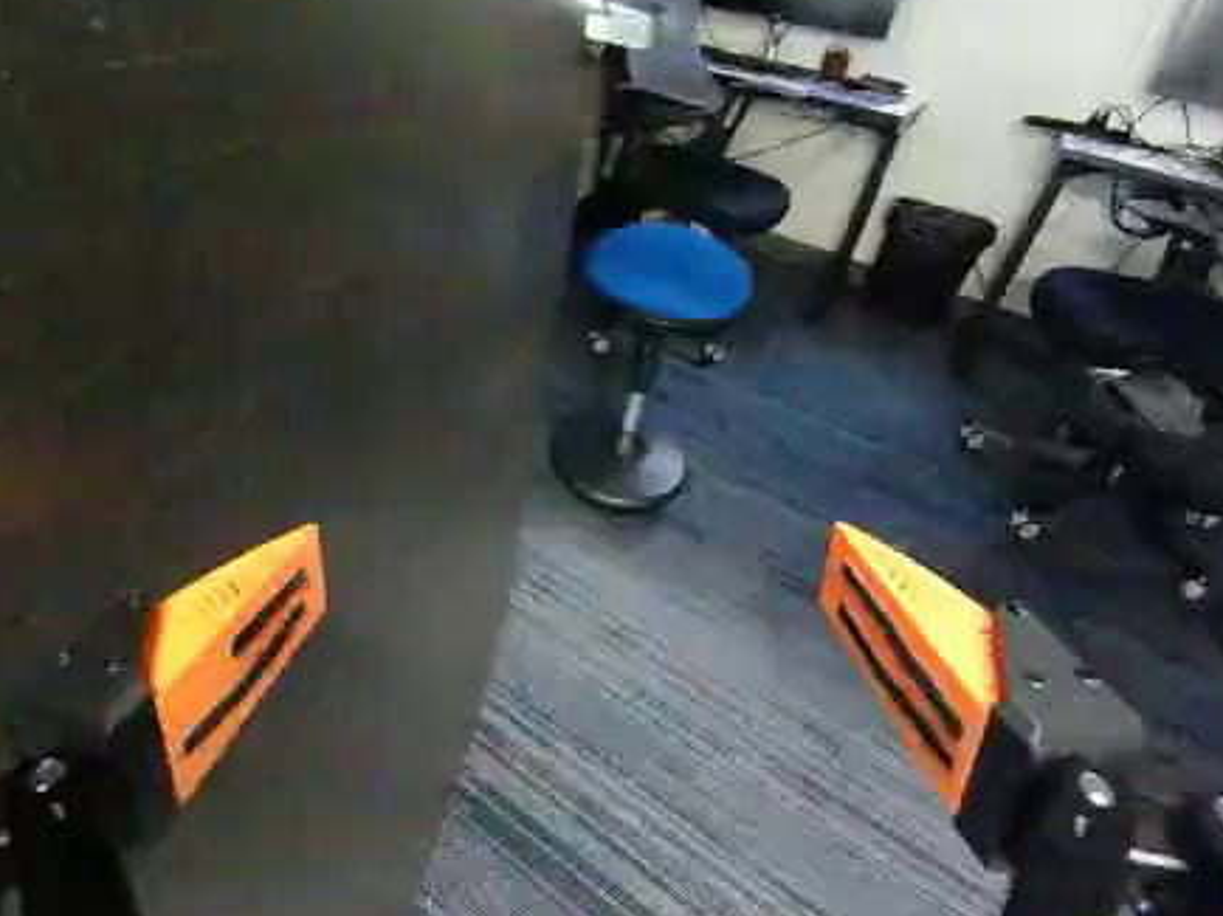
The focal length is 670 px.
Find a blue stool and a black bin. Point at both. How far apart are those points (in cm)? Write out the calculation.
Blue stool: pixel (669, 274), depth ~ 124.2 cm
Black bin: pixel (928, 263), depth ~ 253.2 cm
Offset across the image ~ 122.9 cm
Depth offset = 253.2 - 124.2 = 129.0 cm
Straight-line distance = sqrt(offset across the image**2 + depth offset**2) = sqrt(122.9**2 + 129.0**2) = 178.2 cm
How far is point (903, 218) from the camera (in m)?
2.534
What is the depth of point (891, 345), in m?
2.423
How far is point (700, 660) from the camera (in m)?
1.208
